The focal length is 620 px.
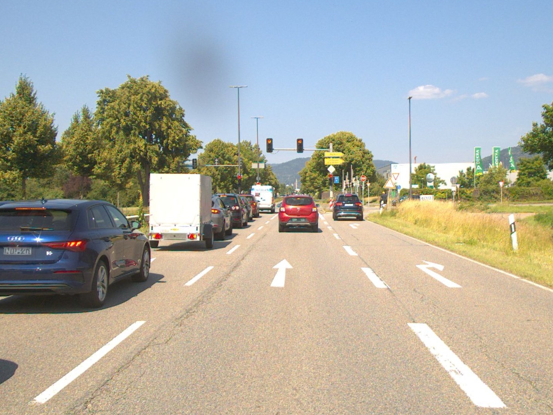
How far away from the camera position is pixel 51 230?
321 inches

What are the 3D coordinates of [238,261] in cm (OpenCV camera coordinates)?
(-90, 122, 1481)

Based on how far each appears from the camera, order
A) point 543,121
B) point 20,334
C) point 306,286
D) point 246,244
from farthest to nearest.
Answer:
point 543,121, point 246,244, point 306,286, point 20,334

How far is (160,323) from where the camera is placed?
7631 mm

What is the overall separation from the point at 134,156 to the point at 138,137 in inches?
92.4

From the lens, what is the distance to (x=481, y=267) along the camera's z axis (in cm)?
1341

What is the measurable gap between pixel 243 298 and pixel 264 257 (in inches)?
249

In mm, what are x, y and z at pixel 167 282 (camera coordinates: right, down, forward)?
(-1932, 1276, 11174)

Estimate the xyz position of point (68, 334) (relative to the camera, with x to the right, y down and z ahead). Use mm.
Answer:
(-2330, 1355, 7106)

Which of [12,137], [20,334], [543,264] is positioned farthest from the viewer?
[12,137]

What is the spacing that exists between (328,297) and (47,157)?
45179mm

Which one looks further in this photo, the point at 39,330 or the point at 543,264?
the point at 543,264

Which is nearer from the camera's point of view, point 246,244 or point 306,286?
point 306,286

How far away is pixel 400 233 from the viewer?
25.3m

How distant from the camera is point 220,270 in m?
13.1

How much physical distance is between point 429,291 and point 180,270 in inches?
215

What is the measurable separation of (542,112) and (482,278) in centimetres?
1684

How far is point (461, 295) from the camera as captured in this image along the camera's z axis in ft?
31.2

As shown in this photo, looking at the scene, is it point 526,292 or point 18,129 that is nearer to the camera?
point 526,292

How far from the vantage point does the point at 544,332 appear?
6.92m

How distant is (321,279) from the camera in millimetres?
11588

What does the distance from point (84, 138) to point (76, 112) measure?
2.68m

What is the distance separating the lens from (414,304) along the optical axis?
8.77 metres
